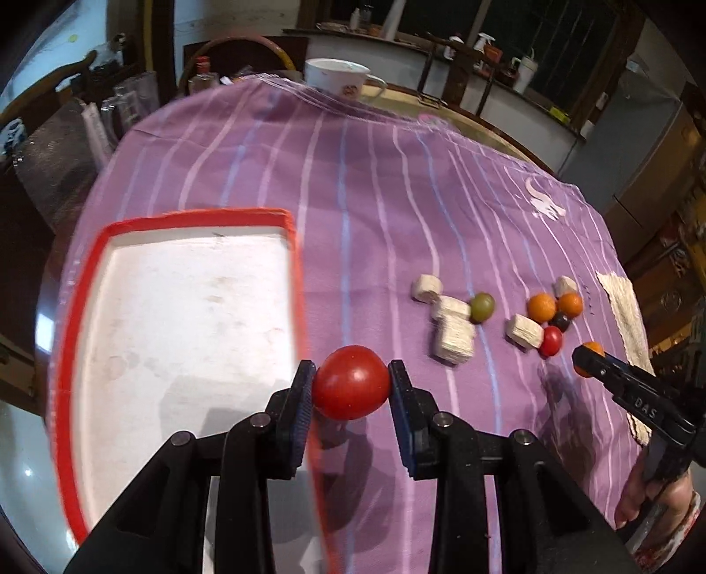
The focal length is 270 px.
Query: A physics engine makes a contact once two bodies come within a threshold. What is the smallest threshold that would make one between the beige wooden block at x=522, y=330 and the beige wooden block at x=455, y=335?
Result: 6.0 centimeters
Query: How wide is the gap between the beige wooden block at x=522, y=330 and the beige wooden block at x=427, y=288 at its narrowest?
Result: 8.0 centimeters
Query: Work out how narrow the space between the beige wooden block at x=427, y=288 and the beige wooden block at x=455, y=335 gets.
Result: 2.6 centimeters
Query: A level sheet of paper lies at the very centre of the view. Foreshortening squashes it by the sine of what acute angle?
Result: 57°
